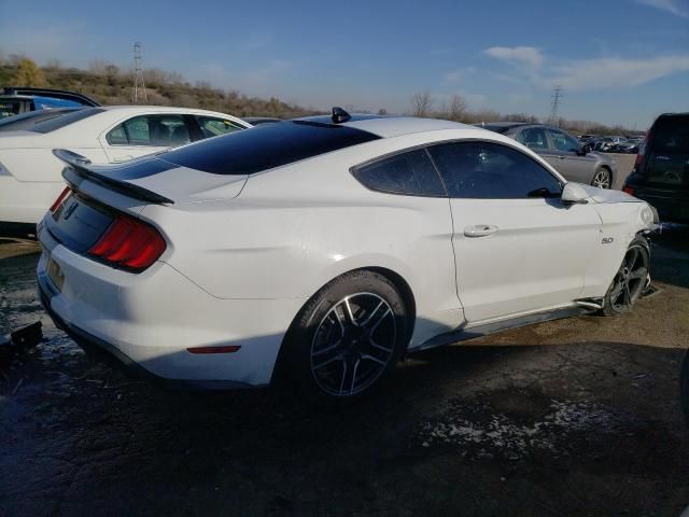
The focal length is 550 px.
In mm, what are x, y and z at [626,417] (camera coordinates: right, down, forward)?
(1527, 861, 2979)

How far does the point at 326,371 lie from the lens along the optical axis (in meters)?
2.83

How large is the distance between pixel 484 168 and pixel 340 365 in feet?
5.10

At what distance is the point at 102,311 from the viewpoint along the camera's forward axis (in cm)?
239

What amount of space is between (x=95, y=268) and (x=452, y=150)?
2.10 meters

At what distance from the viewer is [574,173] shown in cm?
1134

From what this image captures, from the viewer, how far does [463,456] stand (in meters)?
2.56

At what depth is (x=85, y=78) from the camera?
7462cm

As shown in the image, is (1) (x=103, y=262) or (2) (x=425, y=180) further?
(2) (x=425, y=180)

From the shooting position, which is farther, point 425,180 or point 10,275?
point 10,275

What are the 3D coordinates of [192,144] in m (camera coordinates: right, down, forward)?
(-0.97, -0.72, 3.50)

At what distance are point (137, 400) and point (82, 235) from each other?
0.94m

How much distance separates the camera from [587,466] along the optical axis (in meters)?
2.52

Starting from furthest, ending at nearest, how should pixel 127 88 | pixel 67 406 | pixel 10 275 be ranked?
pixel 127 88 → pixel 10 275 → pixel 67 406

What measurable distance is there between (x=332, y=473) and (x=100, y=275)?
1317 millimetres

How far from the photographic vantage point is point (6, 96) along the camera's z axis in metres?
10.3

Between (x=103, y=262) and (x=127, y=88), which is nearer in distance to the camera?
(x=103, y=262)

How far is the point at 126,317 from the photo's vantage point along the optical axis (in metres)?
2.32

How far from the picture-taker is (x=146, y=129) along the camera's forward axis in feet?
21.2

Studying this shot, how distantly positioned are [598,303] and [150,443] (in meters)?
3.42

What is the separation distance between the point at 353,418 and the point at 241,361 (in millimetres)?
736

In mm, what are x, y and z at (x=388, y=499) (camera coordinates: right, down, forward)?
(178, 982, 2242)

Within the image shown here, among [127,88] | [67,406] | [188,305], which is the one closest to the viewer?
[188,305]
